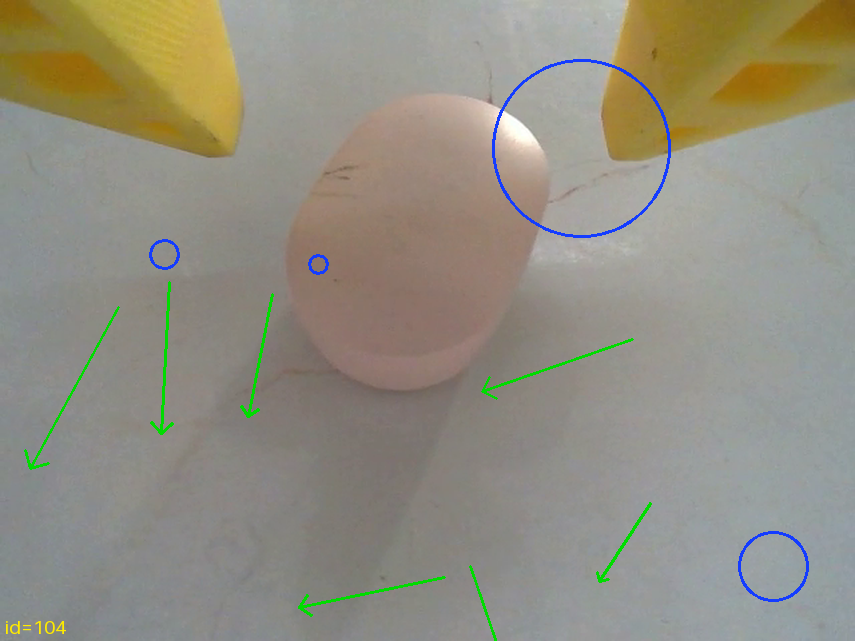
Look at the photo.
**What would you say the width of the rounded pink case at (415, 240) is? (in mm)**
Close to 42 millimeters.

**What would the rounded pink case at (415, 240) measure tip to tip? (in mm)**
My estimate is 60 millimeters.

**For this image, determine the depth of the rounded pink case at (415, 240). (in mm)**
The rounded pink case at (415, 240) sits about 93 millimeters away.

